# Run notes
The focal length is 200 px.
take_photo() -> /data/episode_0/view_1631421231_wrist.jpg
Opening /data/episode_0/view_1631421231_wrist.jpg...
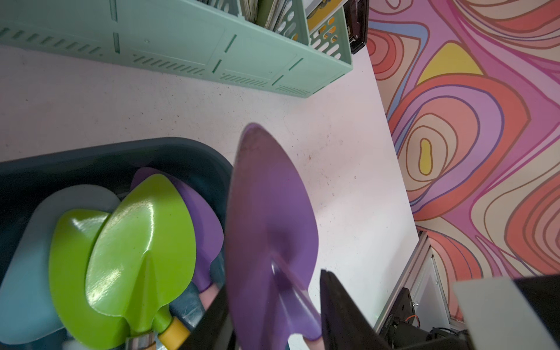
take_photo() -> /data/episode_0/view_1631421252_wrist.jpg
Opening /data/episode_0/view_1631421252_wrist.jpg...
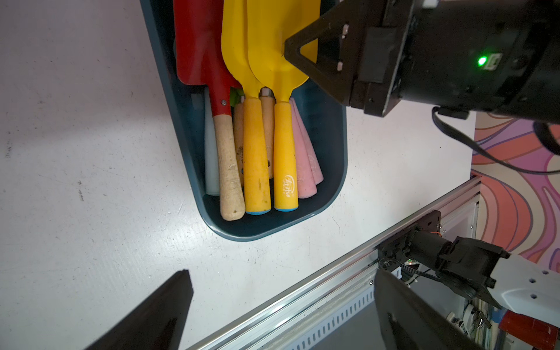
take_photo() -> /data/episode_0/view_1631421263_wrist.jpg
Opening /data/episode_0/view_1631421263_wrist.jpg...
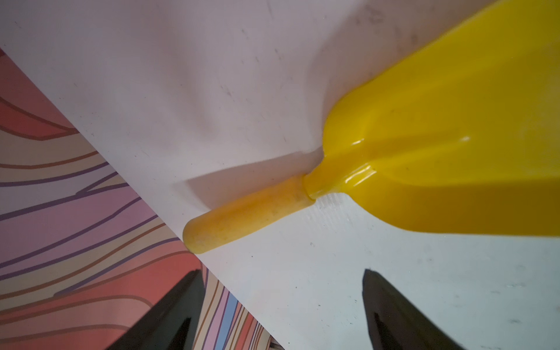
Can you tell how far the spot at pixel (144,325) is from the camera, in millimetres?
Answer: 62 mm.
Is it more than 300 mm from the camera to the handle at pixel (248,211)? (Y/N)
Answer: N.
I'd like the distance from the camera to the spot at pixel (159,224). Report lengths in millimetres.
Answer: 271 mm.
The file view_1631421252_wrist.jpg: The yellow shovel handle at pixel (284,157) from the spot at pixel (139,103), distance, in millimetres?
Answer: 145 mm.
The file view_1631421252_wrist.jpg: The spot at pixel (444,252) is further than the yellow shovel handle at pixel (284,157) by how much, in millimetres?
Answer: 160 mm.
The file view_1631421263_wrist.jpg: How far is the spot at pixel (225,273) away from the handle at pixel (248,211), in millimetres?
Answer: 162 mm.
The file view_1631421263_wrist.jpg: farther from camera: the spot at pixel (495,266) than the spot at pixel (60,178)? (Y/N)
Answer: N.
